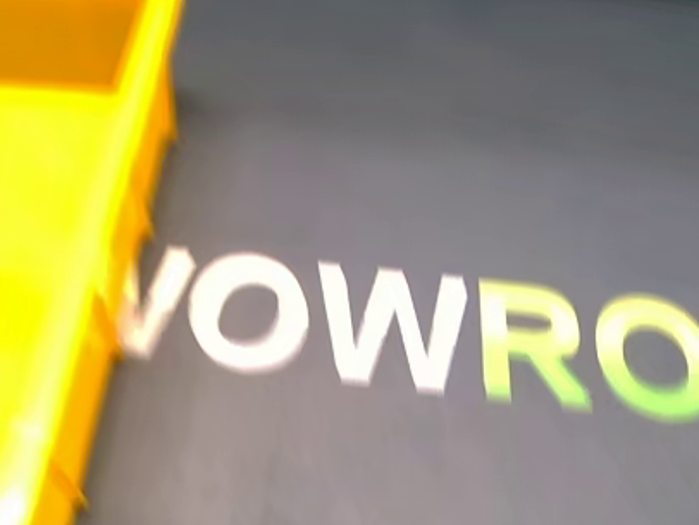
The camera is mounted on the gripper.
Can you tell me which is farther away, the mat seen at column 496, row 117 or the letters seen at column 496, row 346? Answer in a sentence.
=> Of the pair the mat seen at column 496, row 117 and the letters seen at column 496, row 346, the one farther out is the mat.
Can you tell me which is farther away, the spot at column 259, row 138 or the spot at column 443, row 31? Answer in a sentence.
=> Of the pair the spot at column 259, row 138 and the spot at column 443, row 31, the one farther out is the spot at column 443, row 31.
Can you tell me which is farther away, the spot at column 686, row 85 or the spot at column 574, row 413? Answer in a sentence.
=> Of the pair the spot at column 686, row 85 and the spot at column 574, row 413, the one farther out is the spot at column 686, row 85.
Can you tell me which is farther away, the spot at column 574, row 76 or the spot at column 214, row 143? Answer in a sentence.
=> Of the pair the spot at column 574, row 76 and the spot at column 214, row 143, the one farther out is the spot at column 574, row 76.
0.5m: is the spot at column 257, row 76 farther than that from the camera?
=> no
